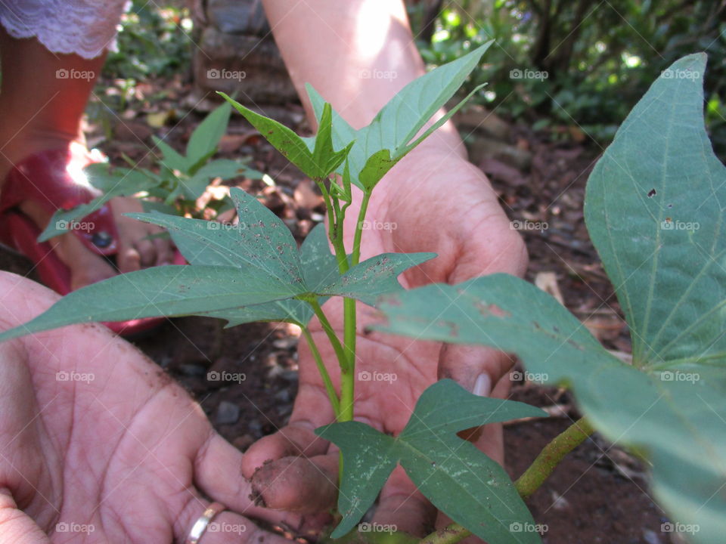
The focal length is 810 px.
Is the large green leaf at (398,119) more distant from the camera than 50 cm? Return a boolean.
False
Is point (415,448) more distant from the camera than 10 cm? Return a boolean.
True
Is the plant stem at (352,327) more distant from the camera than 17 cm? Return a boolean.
True
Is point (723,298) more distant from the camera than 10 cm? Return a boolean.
True
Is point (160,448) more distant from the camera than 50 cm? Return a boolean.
False
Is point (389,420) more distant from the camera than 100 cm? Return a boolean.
False
